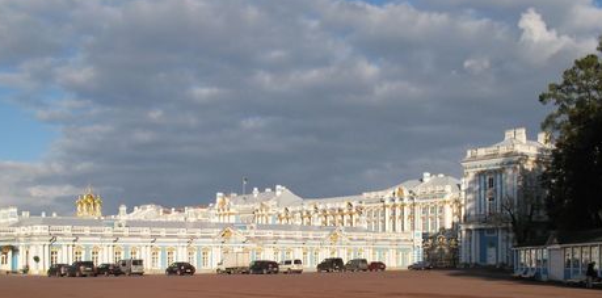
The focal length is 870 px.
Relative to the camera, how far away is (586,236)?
4772 centimetres

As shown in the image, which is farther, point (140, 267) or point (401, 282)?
point (140, 267)

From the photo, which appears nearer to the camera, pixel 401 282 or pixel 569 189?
pixel 401 282

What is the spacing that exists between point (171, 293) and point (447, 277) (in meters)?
28.3

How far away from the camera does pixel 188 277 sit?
64603 millimetres

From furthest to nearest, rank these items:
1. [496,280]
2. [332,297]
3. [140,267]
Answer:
[140,267]
[496,280]
[332,297]

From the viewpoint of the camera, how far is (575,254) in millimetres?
48923

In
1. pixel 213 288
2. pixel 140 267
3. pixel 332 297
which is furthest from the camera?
pixel 140 267

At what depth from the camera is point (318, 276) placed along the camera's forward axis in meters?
67.1

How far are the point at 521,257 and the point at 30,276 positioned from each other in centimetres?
3929

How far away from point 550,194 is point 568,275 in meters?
16.3

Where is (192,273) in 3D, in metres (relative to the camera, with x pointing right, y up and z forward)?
(-9.83, -11.24, 79.06)

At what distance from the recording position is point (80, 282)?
50.8 metres

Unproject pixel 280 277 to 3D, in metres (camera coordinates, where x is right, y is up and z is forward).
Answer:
(-1.53, -9.36, 63.85)

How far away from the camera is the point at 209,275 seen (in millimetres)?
77628

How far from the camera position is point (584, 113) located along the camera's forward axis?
57.9m

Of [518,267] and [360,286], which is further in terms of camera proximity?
[518,267]

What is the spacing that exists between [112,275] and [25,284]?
25.8 meters

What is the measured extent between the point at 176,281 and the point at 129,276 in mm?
18433

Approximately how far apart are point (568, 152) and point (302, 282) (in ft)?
69.1

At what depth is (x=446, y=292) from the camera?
122 feet

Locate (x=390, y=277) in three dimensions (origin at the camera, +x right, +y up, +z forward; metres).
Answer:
(6.26, -9.03, 61.59)

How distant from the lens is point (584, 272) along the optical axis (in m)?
47.2
